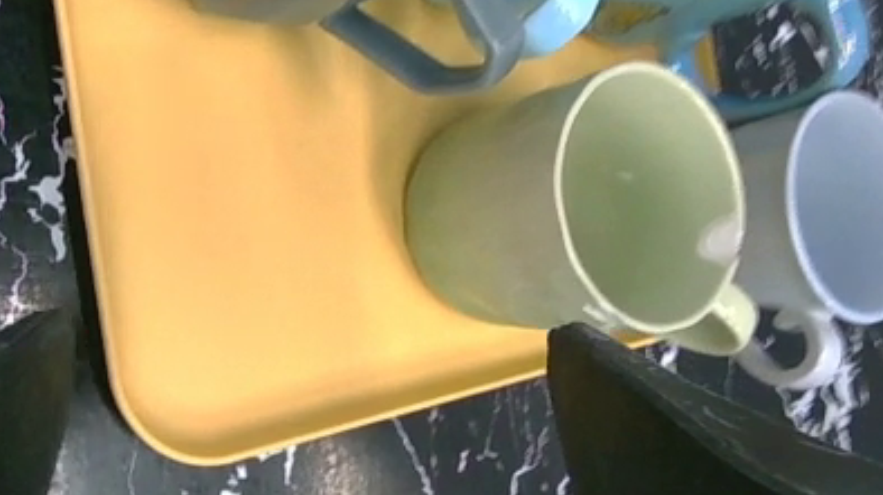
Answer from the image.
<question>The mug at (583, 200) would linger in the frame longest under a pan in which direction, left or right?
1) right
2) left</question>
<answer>1</answer>
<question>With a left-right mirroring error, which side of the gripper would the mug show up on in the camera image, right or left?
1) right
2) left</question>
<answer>2</answer>
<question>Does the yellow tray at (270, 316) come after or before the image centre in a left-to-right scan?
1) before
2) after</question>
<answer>1</answer>
